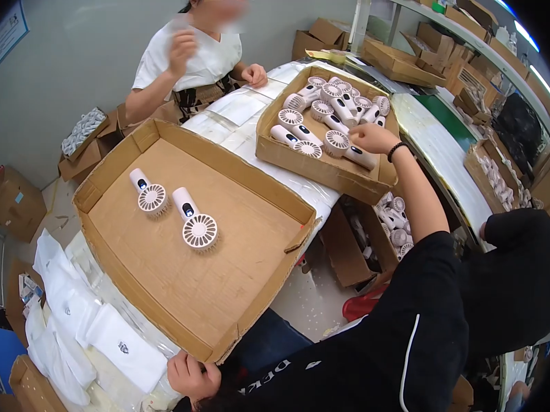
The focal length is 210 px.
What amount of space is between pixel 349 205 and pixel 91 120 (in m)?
1.831

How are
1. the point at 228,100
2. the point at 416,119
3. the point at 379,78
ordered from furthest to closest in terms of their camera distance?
the point at 379,78
the point at 416,119
the point at 228,100

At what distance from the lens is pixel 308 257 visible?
1.127m

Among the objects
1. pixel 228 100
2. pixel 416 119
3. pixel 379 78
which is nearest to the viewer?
pixel 228 100

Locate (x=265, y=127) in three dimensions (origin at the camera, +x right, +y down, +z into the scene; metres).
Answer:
(-0.021, -0.183, 0.471)

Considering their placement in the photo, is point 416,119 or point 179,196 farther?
point 416,119

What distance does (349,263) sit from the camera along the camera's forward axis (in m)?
0.828

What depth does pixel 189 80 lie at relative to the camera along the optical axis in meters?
0.582

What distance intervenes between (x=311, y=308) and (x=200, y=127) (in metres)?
0.985

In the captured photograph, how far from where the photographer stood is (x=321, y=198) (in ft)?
1.453

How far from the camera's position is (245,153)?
48.3 centimetres

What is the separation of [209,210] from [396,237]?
66.7 centimetres

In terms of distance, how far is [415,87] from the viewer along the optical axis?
83.6 cm

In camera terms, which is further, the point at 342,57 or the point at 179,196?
the point at 342,57

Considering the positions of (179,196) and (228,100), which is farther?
(228,100)

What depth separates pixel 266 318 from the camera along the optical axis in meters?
0.496

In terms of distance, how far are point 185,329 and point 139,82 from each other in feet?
2.195

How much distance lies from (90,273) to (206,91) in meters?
0.705

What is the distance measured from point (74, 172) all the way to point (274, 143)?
1.759 metres

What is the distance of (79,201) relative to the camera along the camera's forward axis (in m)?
0.332

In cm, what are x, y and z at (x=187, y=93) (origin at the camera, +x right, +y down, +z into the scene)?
(-30.8, -41.7, 64.5)

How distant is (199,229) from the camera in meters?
0.343

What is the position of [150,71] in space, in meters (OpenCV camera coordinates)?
(-0.360, -0.412, 0.453)
